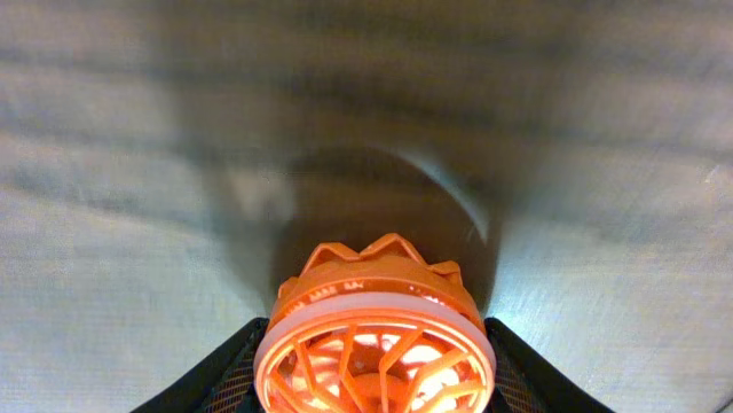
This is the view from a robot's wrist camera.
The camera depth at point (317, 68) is 0.067 meters.
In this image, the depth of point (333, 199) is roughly 0.081 meters.
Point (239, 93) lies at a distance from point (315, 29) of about 0.019 meters.
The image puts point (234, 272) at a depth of 0.093 meters.
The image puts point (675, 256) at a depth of 0.087 meters.
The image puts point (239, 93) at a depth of 0.069 meters.
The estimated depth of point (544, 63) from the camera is 0.065 meters.
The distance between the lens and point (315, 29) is 0.063 meters.
